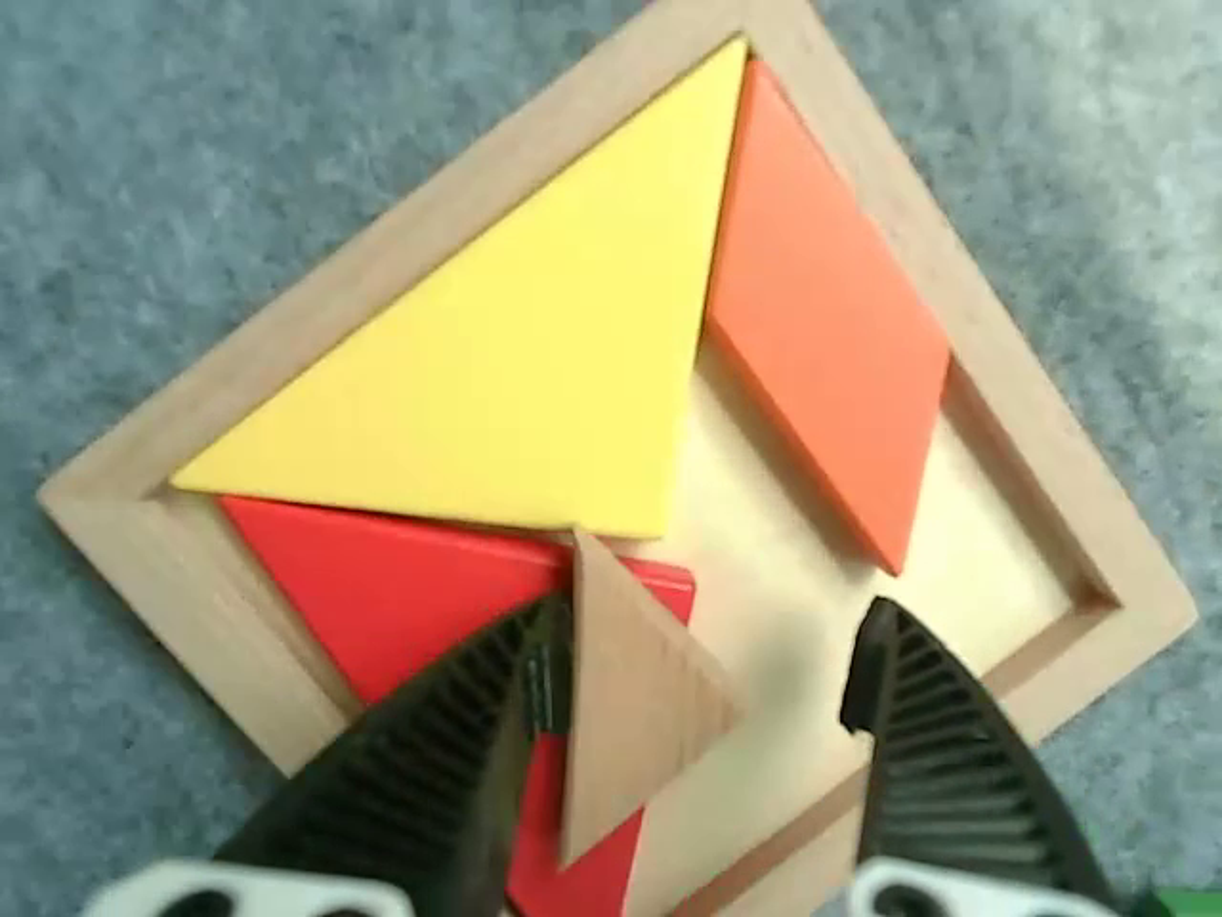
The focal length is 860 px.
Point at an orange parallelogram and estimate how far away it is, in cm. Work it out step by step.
Location: (821, 316)
Endpoints: (739, 375), (900, 265)
Size in the image = sqrt((900 - 739)**2 + (375 - 265)**2) = 195 px
Actual size ~ 2.7 cm
Distance from the camera = focal length * actual size / size in the image = 860 * 2.7 / 195 = 11.9 cm
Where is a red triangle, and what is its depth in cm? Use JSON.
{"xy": [384, 583], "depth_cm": 12.0}
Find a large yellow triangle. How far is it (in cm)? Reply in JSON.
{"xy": [518, 365], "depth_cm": 11.8}
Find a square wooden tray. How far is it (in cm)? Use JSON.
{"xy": [134, 501], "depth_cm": 11.7}
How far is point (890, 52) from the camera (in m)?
0.126
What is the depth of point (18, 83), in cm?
11.6
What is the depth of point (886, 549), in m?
0.126
